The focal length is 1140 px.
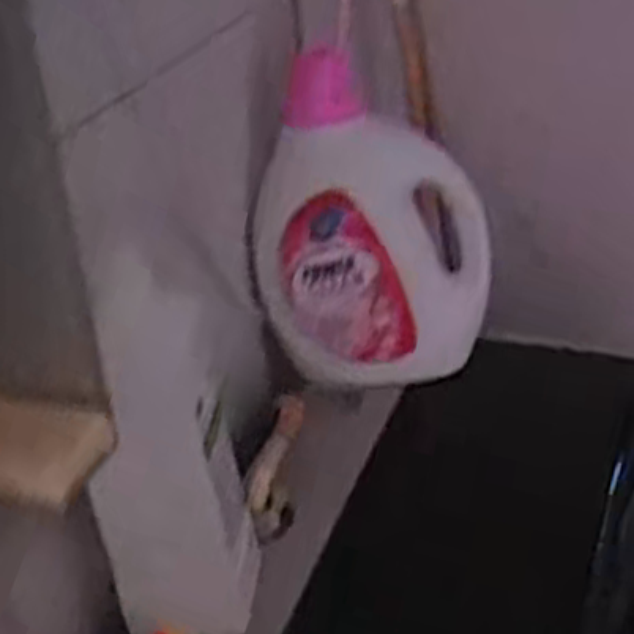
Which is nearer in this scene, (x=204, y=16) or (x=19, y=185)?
(x=19, y=185)

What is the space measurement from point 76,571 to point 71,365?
216 millimetres

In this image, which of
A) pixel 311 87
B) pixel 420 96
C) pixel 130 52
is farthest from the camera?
pixel 420 96

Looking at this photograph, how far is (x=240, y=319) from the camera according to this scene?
938 mm

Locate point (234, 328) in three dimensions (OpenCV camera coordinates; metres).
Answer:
(-0.068, 0.010, 0.941)

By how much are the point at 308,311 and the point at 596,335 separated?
90.3 centimetres

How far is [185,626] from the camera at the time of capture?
692 millimetres

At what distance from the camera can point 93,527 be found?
0.664 metres

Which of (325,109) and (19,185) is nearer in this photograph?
(19,185)

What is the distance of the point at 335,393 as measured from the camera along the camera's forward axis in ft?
3.251

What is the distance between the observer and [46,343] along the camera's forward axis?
1.602ft

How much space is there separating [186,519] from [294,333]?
0.321 m

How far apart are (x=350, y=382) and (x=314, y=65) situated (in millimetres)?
271

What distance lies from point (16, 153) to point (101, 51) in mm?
321

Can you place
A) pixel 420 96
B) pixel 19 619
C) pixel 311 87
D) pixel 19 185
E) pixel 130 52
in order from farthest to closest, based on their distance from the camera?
pixel 420 96 > pixel 311 87 > pixel 130 52 > pixel 19 619 > pixel 19 185

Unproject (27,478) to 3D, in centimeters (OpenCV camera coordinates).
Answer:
(-10.9, 6.1, 42.7)

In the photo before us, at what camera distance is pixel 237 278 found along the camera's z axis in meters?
0.927

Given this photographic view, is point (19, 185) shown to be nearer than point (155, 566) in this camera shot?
Yes

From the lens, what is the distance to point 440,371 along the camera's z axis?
0.977m

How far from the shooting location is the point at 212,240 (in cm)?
89.8

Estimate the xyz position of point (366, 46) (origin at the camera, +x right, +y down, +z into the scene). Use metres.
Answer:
(0.053, -0.290, 1.227)

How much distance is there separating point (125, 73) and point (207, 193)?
14.1 cm

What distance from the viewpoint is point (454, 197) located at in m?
0.944
